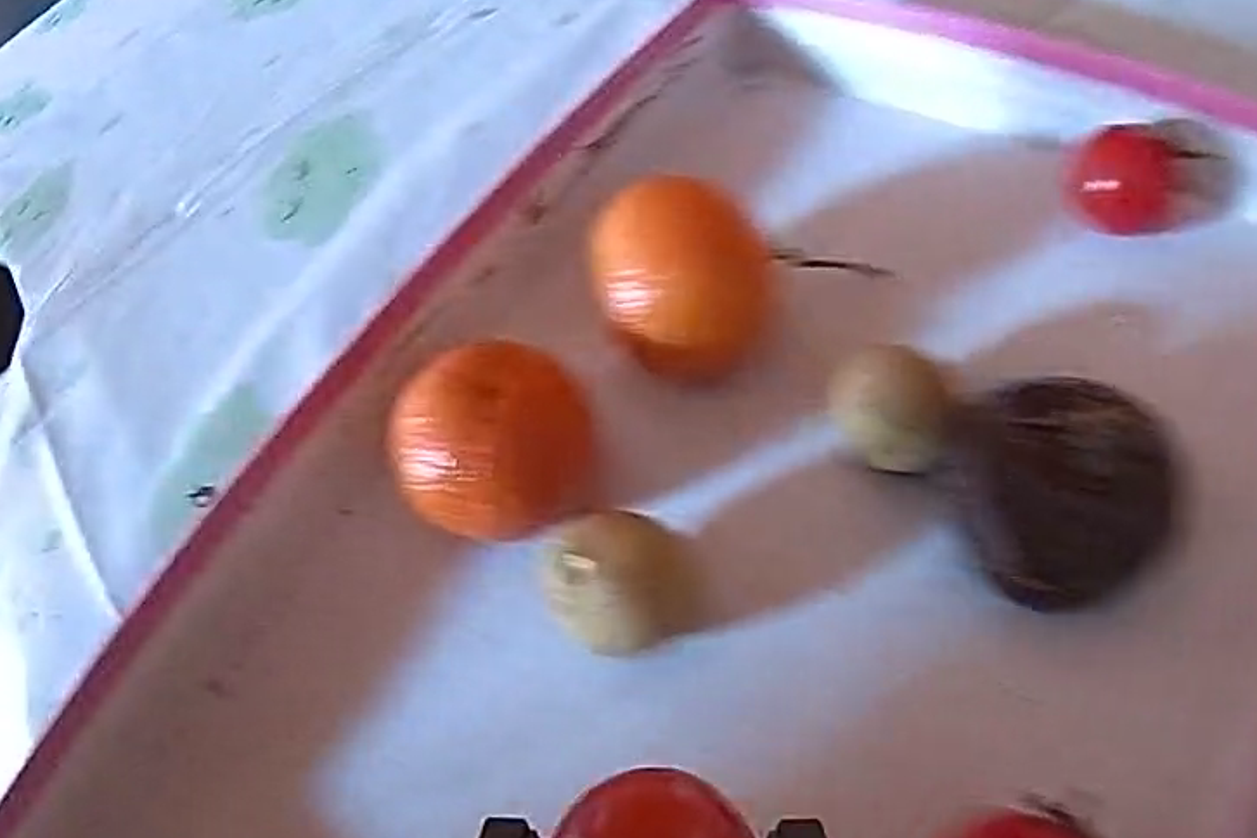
### If my eyes are on the dark fruit at 1062,471 and I'm where the camera is, should I glance left or right to spot the small orange at 494,431?
Left.

### If the gripper were directly over the small orange at 494,431 but should be over the dark fruit at 1062,471, which way should it shift to correct the error, left or right?
Right.

